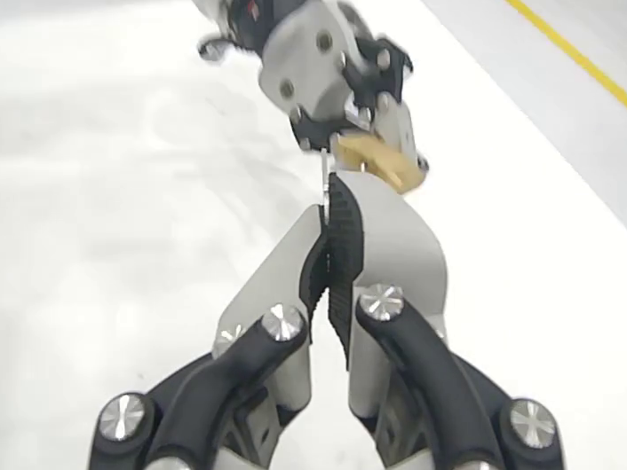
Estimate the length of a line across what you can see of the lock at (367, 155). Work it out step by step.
Actual size ≈ 5.7 cm
Opposite edges: (335, 140), (423, 182)
Size in pixels = √((423 - 335)² + (182 - 140)²) = 98 px
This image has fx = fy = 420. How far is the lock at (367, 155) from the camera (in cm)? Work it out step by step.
Depth = focal length · actual size / size in pixels = 420 · 5.7 / 98 = 24.4 cm
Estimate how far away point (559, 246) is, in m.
0.397
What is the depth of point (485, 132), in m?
0.484
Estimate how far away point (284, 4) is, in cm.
26.5
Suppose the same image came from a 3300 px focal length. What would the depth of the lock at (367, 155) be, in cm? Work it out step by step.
Depth = focal length · actual size / size in pixels = 3300 · 5.7 / 98 = 191.9 cm
